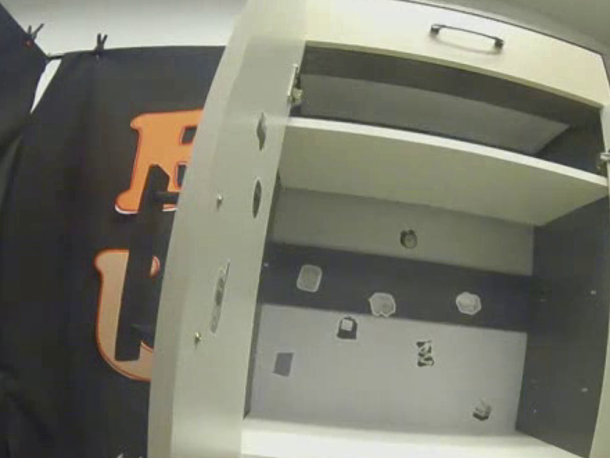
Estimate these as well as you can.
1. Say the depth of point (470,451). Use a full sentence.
Point (470,451) is at a depth of 19.7 inches.
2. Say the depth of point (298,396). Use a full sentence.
Point (298,396) is at a depth of 27.6 inches.
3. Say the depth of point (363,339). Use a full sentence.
Point (363,339) is at a depth of 28.7 inches.
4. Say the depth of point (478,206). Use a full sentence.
Point (478,206) is at a depth of 28.8 inches.
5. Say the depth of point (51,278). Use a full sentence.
Point (51,278) is at a depth of 36.1 inches.
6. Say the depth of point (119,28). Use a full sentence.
Point (119,28) is at a depth of 45.1 inches.
